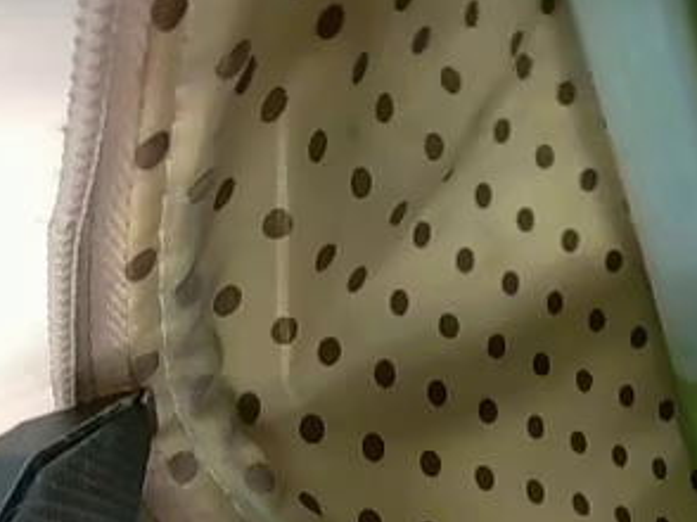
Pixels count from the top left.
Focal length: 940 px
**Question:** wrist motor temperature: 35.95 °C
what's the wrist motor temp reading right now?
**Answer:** The wrist motor temperature reads 35.95 °C.

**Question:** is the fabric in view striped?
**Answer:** No, it's polka-dotted.

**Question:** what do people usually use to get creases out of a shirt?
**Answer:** A clothes iron.

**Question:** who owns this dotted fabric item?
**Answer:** I can't tell who owns it from a photo.

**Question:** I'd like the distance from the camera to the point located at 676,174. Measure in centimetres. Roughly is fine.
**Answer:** 13

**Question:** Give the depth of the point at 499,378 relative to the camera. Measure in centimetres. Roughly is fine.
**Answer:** 12

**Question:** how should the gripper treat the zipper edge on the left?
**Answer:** Gently, without snagging the teeth.

